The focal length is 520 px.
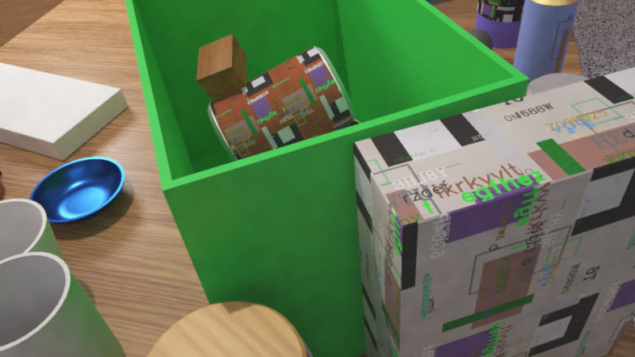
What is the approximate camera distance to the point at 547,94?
0.27 metres

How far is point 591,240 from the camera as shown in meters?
0.27

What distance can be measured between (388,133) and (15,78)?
0.67m

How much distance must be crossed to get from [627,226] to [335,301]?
17.9cm

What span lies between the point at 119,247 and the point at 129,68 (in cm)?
36.5

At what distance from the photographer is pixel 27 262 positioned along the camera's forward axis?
0.38 meters

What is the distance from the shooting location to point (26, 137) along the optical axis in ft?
2.06

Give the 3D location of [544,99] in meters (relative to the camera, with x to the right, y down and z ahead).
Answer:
(0.119, -0.041, 0.270)

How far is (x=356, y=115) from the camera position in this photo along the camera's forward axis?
576 millimetres

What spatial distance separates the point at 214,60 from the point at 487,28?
44.3 cm

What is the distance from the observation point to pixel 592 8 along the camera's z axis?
99.69 inches

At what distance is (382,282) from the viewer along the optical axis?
0.921 ft

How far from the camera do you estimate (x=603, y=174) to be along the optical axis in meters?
0.23

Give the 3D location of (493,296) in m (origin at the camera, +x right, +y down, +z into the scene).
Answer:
(0.094, 0.063, 0.277)

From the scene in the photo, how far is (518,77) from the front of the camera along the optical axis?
11.02 inches

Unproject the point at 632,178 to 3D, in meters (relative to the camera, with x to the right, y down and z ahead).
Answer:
(0.149, 0.000, 0.243)

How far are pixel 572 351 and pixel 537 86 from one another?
0.21 metres

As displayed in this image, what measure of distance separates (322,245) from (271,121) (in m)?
0.14
